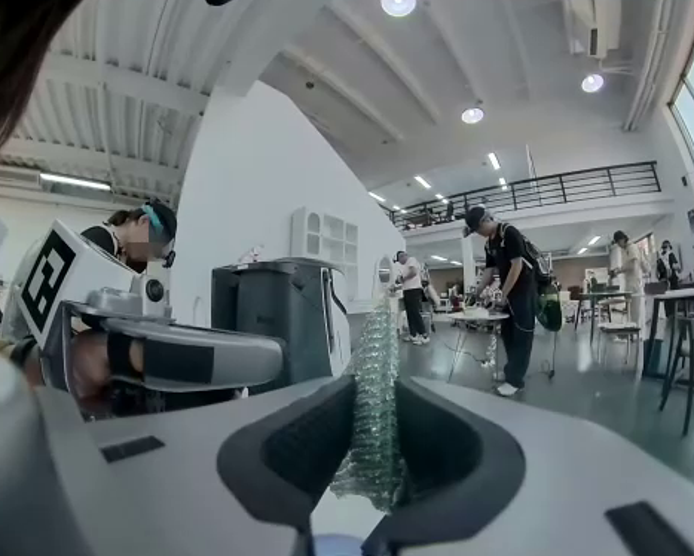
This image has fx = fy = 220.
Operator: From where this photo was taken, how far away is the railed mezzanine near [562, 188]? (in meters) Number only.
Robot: 3.25
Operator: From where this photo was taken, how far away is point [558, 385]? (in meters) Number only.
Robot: 1.25
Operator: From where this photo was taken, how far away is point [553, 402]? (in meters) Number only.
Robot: 1.07
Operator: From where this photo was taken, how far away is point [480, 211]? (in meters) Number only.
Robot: 1.46
